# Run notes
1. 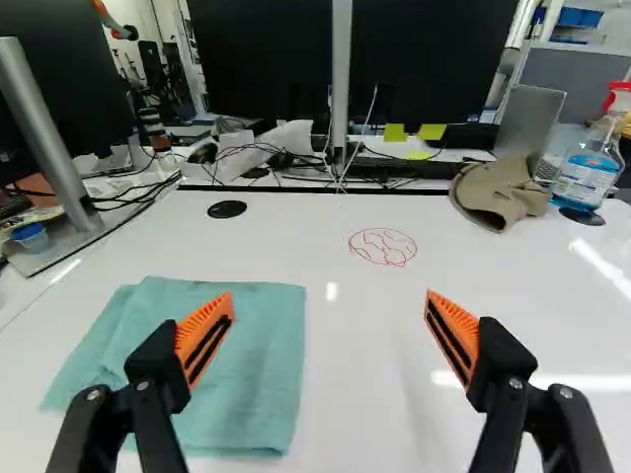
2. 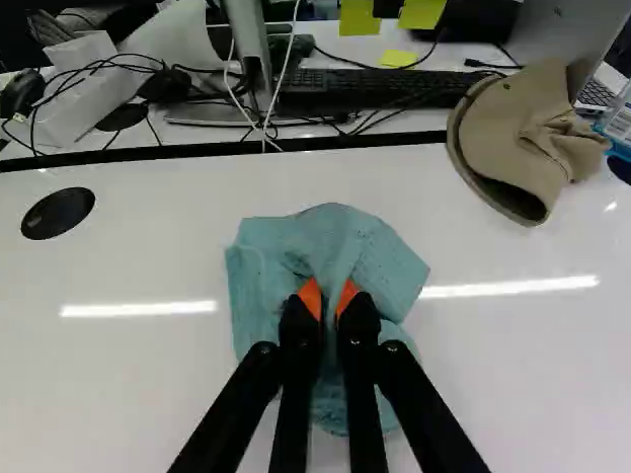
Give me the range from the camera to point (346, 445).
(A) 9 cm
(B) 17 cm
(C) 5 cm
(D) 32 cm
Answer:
B
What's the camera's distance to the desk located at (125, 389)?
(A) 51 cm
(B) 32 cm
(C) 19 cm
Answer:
C
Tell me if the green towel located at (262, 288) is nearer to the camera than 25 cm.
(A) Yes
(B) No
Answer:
A
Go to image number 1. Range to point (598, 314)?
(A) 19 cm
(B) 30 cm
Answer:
B
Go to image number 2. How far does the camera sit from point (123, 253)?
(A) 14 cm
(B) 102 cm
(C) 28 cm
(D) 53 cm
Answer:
C
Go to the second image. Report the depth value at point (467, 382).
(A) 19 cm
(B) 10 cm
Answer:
A
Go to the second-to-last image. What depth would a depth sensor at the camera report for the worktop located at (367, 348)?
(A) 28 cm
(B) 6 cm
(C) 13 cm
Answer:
A
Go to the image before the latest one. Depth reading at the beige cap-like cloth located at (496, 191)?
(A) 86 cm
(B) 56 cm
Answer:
B
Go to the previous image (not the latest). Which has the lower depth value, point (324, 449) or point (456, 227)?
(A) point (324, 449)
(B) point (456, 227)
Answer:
A
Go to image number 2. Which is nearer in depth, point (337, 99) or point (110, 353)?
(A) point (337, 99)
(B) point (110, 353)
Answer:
B
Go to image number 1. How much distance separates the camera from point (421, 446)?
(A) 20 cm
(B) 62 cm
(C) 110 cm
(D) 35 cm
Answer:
A
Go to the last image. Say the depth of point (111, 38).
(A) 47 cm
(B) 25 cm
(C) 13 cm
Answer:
A
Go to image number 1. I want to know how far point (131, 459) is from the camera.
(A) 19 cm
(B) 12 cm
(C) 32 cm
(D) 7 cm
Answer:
A
